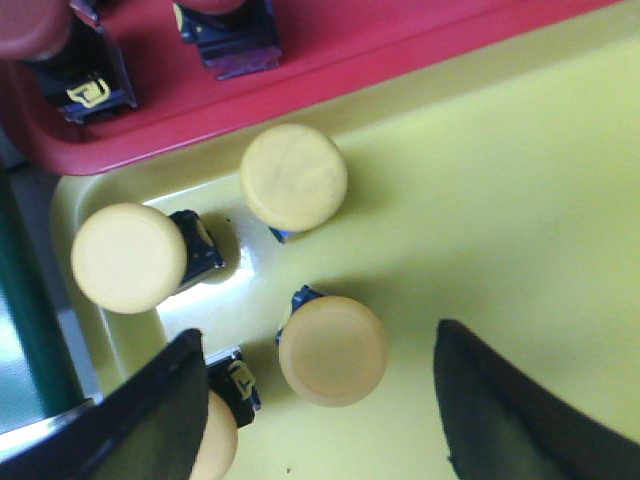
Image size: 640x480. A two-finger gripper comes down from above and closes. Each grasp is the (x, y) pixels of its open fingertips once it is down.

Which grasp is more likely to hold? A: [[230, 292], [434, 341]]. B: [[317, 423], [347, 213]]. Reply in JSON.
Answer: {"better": "A", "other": "blocked"}

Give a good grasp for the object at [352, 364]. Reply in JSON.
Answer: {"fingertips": [[257, 359], [400, 314]]}

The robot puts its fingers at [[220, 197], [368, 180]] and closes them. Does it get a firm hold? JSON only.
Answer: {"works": true}

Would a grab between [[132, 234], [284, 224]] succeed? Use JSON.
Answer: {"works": false, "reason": "finger_hits_object"}

